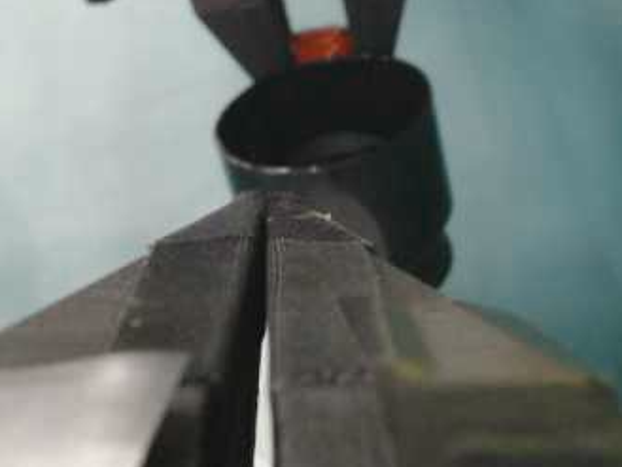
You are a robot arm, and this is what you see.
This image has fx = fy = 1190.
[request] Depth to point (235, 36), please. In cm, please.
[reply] The depth is 41.6 cm.
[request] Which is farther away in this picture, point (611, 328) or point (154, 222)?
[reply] point (154, 222)
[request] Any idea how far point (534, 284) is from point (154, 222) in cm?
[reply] I'd say 16.5 cm.
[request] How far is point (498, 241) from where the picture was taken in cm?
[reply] Point (498, 241) sits about 46.4 cm away.
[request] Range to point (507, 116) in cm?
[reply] It's 51.1 cm away.
